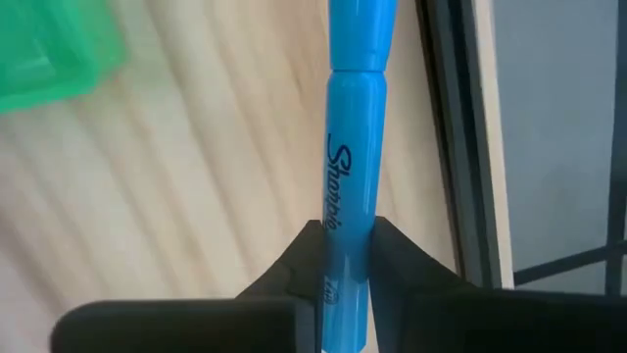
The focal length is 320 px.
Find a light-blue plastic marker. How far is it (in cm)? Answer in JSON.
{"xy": [354, 147], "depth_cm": 8.2}
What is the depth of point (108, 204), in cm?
18.2
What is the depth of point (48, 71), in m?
0.161
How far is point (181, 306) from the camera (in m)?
0.035
